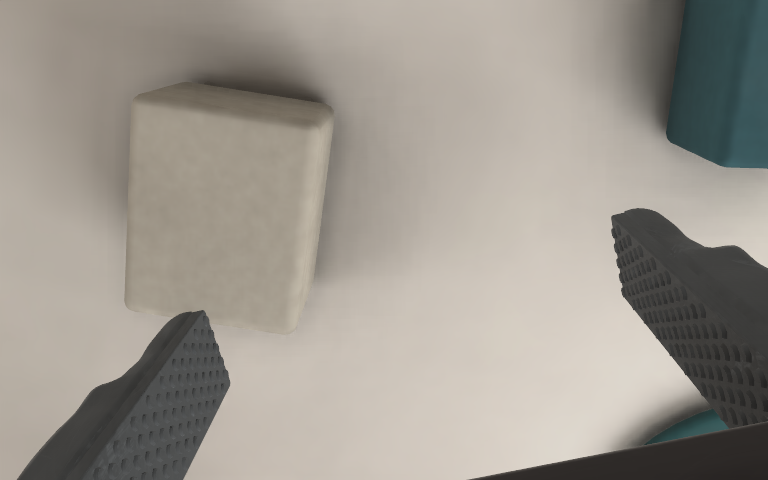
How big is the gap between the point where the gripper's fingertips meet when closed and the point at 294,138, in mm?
66

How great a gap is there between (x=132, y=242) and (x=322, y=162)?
0.225 ft

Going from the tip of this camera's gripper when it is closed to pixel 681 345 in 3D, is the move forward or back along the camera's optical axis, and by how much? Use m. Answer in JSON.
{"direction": "back", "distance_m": 0.047}

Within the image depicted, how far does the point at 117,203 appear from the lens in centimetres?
27.2

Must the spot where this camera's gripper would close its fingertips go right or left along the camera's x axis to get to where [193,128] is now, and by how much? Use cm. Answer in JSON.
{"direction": "left", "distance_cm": 6.7}

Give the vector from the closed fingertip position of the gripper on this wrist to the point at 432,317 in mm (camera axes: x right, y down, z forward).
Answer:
(13, 15, 98)

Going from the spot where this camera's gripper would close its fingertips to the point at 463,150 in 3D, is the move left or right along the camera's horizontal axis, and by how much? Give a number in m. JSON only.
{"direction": "right", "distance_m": 0.023}

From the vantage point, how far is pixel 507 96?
254mm

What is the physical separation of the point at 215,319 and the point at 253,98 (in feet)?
0.255

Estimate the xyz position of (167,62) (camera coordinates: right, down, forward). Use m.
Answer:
(-0.081, -0.067, 0.255)

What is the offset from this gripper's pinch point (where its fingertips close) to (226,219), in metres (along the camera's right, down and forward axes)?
(-0.059, -0.024, 0.036)

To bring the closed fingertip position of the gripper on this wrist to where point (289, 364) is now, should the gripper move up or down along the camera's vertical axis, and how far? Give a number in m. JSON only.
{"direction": "down", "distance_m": 0.036}

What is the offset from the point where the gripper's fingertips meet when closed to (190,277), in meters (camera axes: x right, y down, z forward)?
(-0.072, -0.005, 0.042)

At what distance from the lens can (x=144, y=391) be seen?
0.475 feet

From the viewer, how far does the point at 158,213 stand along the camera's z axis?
0.723 feet

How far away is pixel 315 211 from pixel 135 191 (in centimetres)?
5.9

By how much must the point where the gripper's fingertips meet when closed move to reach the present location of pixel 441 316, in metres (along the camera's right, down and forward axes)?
(0.016, 0.015, 0.098)

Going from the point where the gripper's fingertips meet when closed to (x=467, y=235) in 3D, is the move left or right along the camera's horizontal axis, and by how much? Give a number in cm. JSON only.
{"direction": "right", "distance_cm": 2.6}

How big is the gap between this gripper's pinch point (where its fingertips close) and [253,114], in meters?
0.079

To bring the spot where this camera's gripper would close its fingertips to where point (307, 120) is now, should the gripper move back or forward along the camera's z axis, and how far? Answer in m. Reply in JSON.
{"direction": "forward", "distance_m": 0.028}
